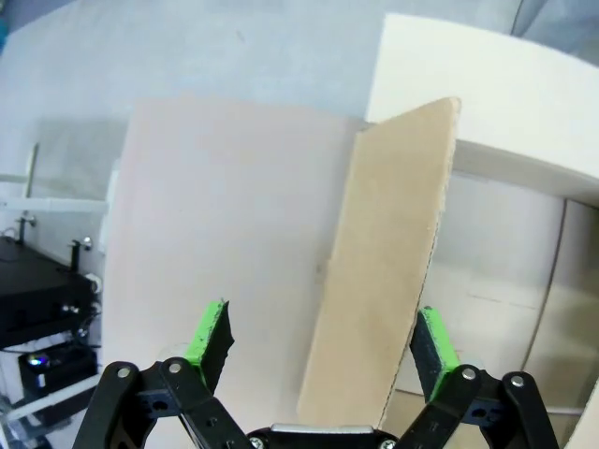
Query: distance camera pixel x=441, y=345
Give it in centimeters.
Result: 10.8
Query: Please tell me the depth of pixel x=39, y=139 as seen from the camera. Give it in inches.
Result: 64.5
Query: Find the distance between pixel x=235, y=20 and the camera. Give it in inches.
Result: 50.4
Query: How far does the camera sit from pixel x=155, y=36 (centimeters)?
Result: 139.4
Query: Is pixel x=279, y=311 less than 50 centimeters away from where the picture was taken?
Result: Yes.
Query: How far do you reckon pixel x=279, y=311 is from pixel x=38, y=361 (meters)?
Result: 1.611
